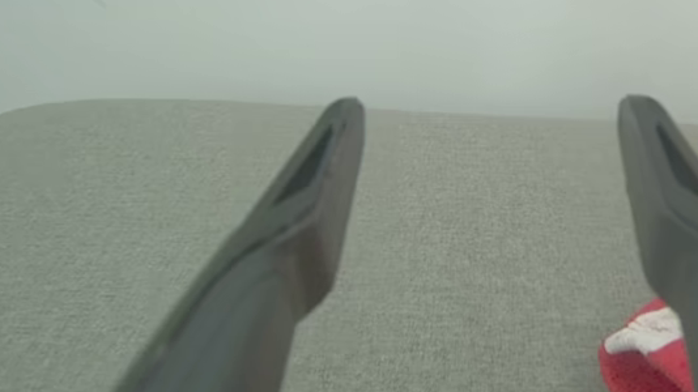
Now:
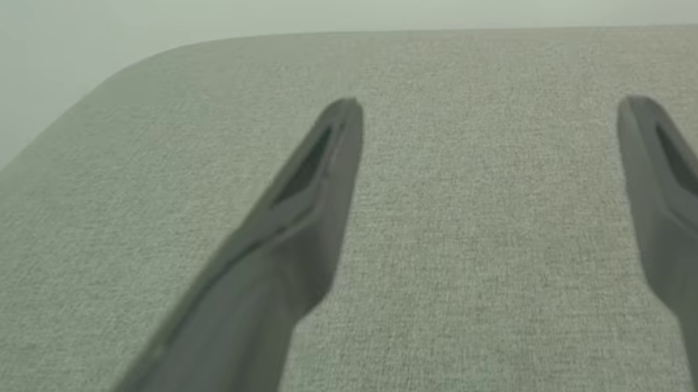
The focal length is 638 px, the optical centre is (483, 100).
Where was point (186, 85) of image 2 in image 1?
[14, 174]
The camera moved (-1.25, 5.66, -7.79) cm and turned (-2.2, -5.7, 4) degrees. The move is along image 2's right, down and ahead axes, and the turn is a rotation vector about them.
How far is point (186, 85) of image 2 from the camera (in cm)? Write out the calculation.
In image 1: (14, 174)
Lens distortion: too large to triangulate
Depth: about 46.1 cm
